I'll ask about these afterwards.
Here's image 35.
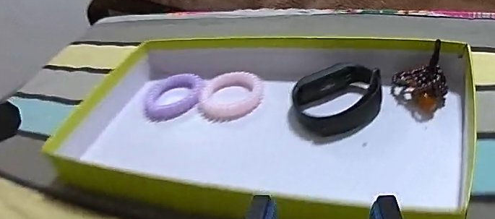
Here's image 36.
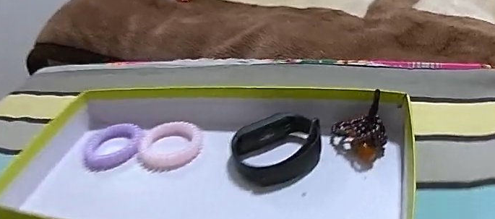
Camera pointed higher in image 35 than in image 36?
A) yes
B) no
B)
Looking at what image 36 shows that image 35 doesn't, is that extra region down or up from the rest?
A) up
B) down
A)
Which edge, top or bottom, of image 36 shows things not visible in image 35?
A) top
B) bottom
A)
